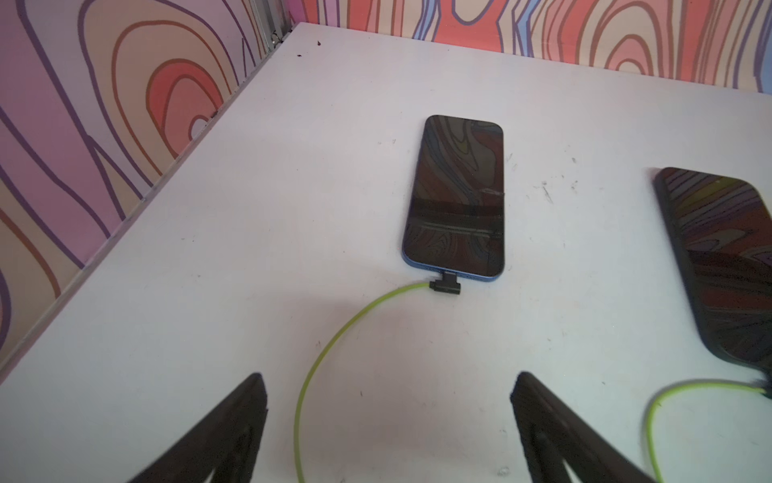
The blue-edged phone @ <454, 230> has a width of 7.0 cm.
